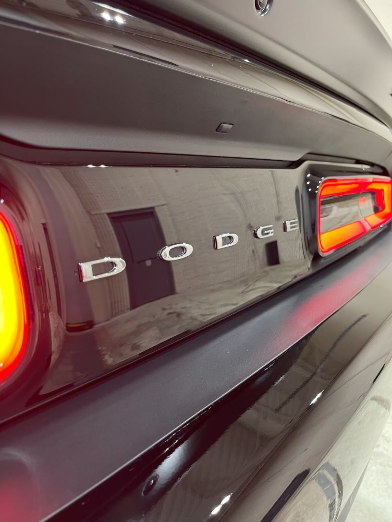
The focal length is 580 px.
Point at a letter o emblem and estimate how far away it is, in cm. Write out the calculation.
Pixel: (176, 251)
Edge pixels: (158, 255), (193, 248)
Apparent size = sqrt((193 - 158)^2 + (255 - 248)^2) = 36 px
True size: about 4.7 cm
Distance = focal length * true size / apparent size = 580 * 4.7 / 36 = 75.7 cm
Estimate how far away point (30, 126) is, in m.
0.624
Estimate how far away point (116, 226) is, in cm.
69.0
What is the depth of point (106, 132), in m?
0.682
